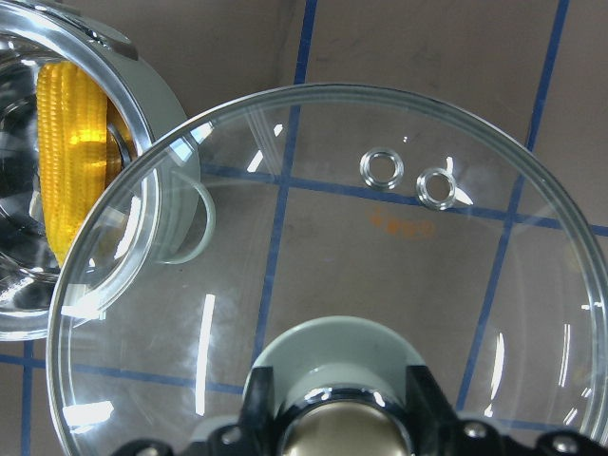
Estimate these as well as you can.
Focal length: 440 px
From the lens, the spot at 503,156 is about 190 millimeters away.
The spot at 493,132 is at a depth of 185 millimeters.
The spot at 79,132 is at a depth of 337 millimeters.
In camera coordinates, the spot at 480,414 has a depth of 430 millimeters.
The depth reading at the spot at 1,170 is 399 millimeters.
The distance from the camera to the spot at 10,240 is 399 millimeters.
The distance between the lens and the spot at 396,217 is 430 millimeters.
